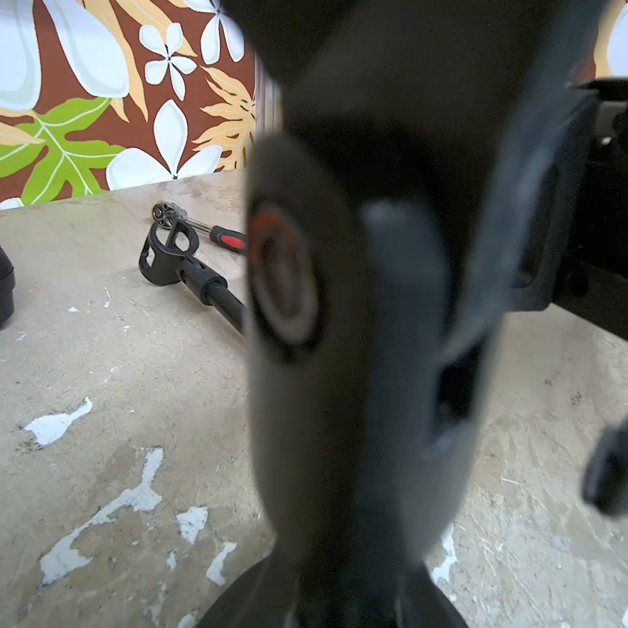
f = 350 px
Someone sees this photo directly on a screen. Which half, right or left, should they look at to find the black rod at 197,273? left
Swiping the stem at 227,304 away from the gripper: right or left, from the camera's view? left
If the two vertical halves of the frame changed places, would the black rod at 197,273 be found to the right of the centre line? yes
